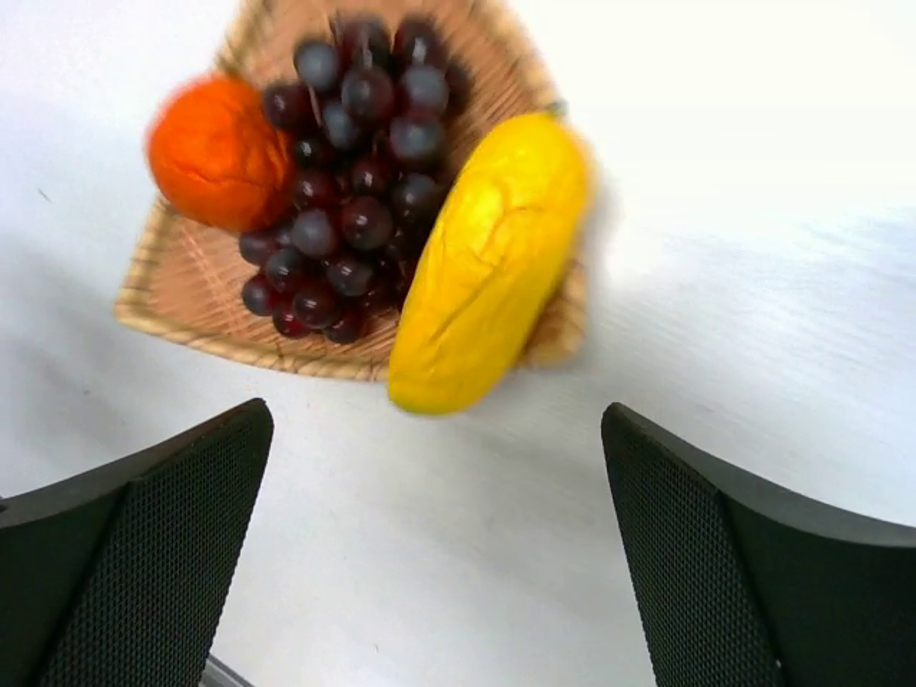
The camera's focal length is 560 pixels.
Q: Give me the range from the camera to the orange near (221, 165).
A: 23.2 centimetres B: 12.5 centimetres C: 6.8 centimetres
A: A
Q: distance camera the yellow fruit
A: 41.8 centimetres B: 27.2 centimetres C: 17.7 centimetres D: 64.2 centimetres
A: C
Q: Tell me how wide the yellow fruit is.
A: 12.5 centimetres B: 4.8 centimetres C: 7.7 centimetres D: 2.9 centimetres
A: B
Q: Before I go further, how long is the yellow fruit?
A: 6.3 centimetres B: 3.6 centimetres C: 11.1 centimetres
A: C
Q: how far away is the fruit bowl from the camera in this shot
A: 41.5 centimetres B: 28.8 centimetres
A: B
